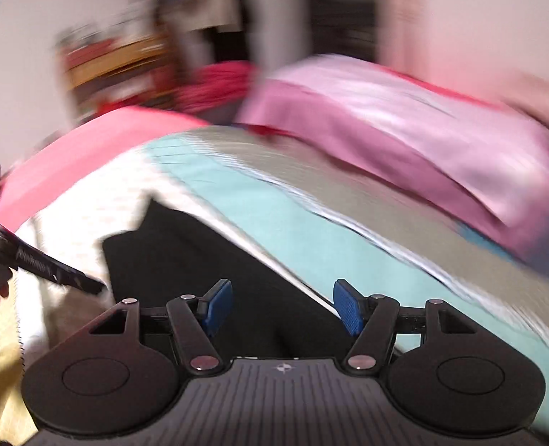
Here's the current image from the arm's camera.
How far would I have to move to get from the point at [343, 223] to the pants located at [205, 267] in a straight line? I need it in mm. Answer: 167 millimetres.
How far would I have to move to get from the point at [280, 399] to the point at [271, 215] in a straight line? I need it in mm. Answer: 290 millimetres.
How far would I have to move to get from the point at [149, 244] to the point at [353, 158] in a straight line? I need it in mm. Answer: 624 millimetres.
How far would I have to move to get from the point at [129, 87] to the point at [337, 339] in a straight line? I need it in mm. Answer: 1875 millimetres.
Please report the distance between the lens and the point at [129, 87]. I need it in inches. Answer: 56.3 inches.
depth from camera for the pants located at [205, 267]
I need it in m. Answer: 0.292 metres.
